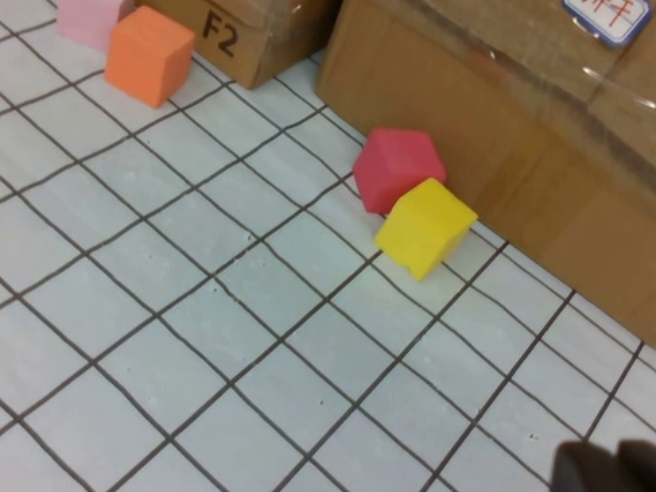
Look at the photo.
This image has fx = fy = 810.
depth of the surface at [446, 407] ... 40.0 centimetres
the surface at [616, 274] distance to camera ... 46.3 centimetres
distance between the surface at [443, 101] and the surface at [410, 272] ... 9.8 centimetres
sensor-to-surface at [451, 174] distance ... 49.0 centimetres
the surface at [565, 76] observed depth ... 41.1 centimetres
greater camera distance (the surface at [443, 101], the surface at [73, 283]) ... the surface at [443, 101]
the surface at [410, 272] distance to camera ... 44.9 centimetres
